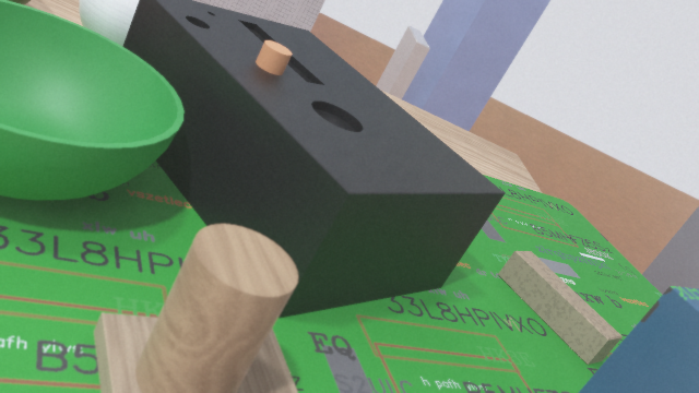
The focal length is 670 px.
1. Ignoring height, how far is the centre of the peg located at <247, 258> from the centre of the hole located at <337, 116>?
around 14.6 cm
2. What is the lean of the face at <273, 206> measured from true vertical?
around 0 deg
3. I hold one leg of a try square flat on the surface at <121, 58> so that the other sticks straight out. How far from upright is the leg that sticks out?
around 83 deg
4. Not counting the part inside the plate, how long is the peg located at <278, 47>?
around 1.2 cm
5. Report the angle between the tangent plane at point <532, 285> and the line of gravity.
around 0 deg
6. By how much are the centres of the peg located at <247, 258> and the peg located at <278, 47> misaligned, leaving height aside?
around 16.8 cm
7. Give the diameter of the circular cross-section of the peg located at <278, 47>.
around 1.5 cm
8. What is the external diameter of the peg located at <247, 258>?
around 3.4 cm
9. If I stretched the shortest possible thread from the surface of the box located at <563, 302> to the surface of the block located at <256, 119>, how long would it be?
around 6.7 cm
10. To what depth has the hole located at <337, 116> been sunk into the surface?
around 0.5 cm
